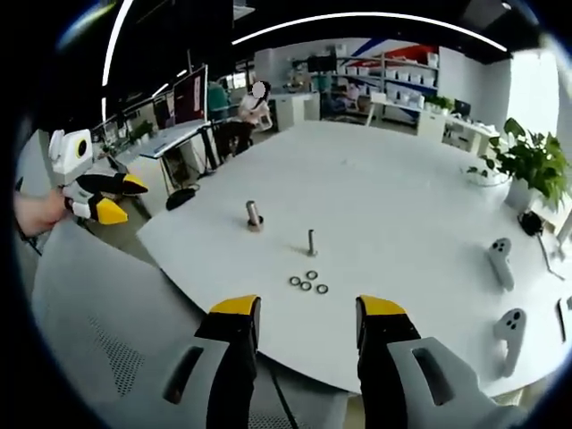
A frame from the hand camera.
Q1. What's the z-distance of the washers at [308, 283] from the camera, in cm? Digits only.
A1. 29.2

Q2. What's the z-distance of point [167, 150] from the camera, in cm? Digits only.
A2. 50.1

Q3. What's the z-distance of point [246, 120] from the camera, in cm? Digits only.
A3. 239.9

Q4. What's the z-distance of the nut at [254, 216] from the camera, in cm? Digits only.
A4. 37.5

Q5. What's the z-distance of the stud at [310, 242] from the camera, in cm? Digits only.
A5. 31.5

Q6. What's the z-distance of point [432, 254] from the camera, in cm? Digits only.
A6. 30.3

